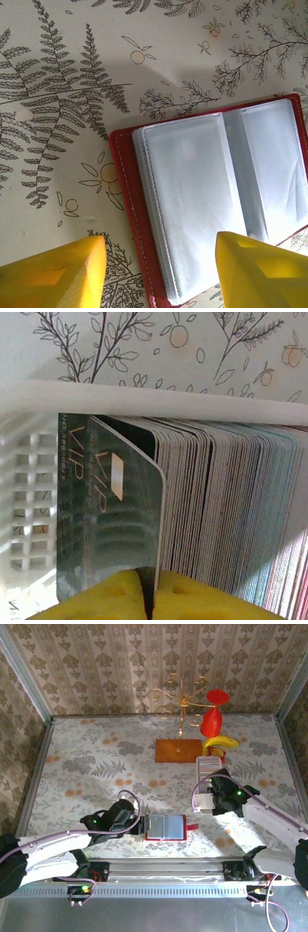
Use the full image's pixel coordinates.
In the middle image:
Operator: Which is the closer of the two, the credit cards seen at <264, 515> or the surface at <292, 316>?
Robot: The credit cards seen at <264, 515> is closer to the camera.
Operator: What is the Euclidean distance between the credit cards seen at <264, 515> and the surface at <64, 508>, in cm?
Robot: 7.3 cm or so.
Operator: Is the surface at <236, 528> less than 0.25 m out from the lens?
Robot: yes
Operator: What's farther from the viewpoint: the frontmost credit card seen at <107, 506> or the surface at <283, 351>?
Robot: the surface at <283, 351>
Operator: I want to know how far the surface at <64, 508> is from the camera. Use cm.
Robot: 14.2 cm or so.
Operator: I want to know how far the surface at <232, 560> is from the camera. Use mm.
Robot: It's roughly 125 mm from the lens.
